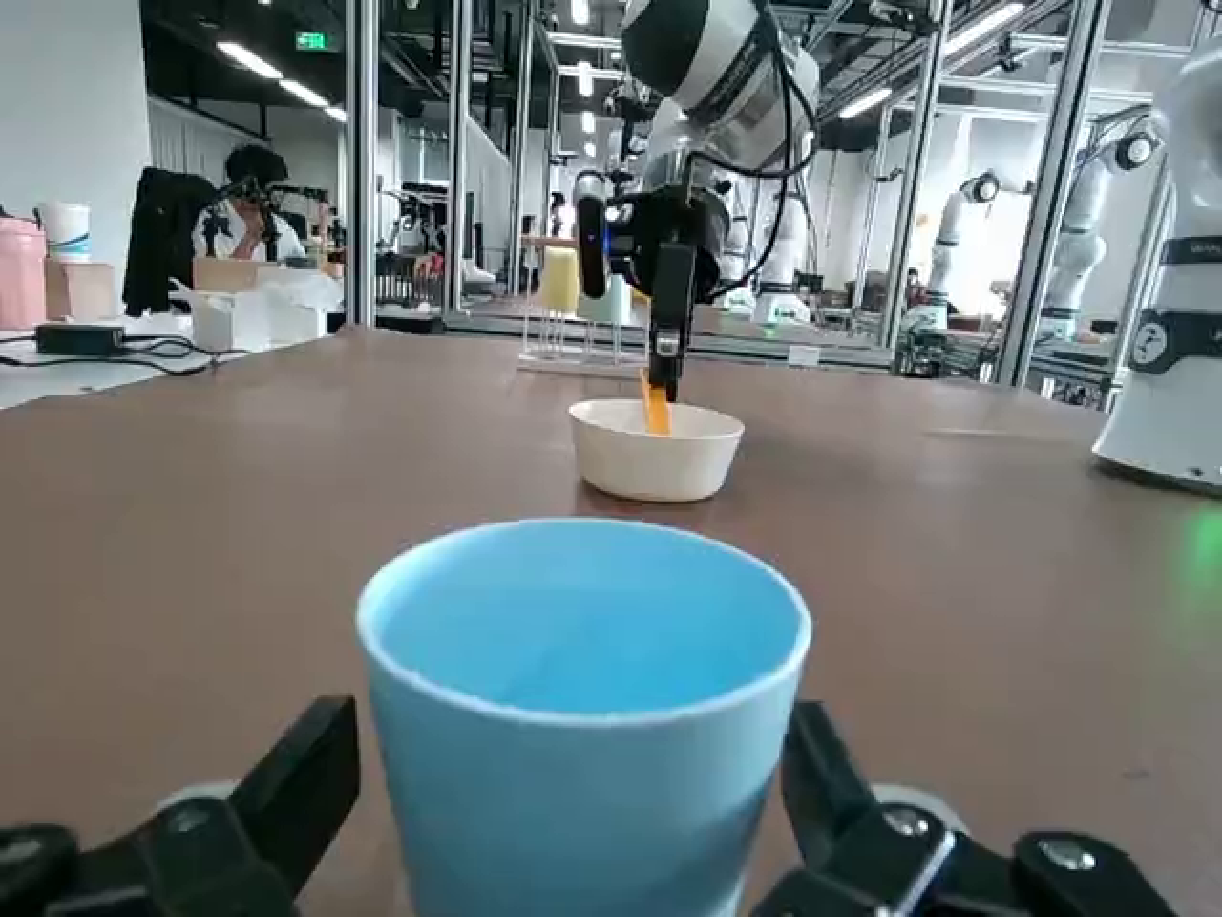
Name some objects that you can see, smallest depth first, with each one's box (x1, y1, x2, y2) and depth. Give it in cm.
1. white bowl: [569, 399, 745, 502]; 46.7 cm
2. black power adapter: [34, 323, 124, 359]; 87.3 cm
3. pink container: [0, 218, 46, 331]; 103.0 cm
4. yellow cup: [538, 246, 580, 315]; 106.7 cm
5. white paper cup: [36, 203, 92, 264]; 116.5 cm
6. cardboard box: [44, 260, 118, 321]; 117.4 cm

